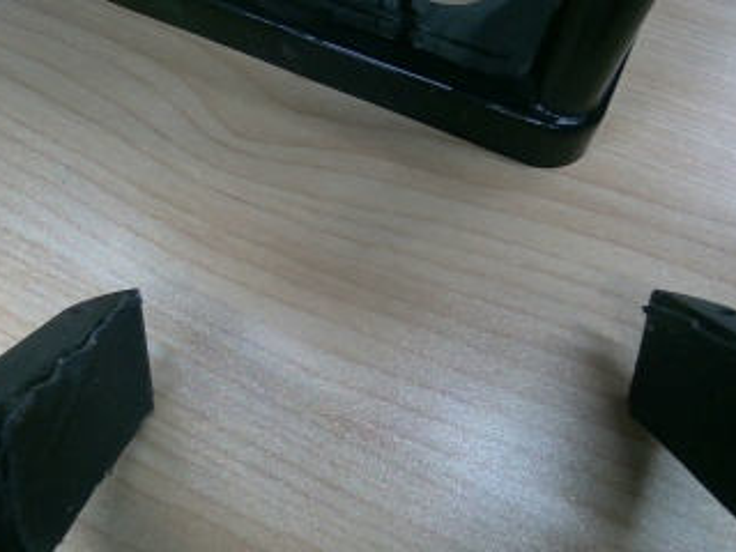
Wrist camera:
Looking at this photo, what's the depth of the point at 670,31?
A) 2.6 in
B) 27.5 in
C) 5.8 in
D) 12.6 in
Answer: C) 5.8 in
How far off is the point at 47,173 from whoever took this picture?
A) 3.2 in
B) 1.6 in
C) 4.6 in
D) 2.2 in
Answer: C) 4.6 in
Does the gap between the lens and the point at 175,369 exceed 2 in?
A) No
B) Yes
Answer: B) Yes
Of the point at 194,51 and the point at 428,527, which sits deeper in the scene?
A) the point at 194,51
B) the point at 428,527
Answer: A) the point at 194,51
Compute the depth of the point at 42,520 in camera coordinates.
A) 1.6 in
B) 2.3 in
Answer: B) 2.3 in
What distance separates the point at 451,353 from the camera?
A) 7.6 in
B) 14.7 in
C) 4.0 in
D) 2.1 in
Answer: C) 4.0 in
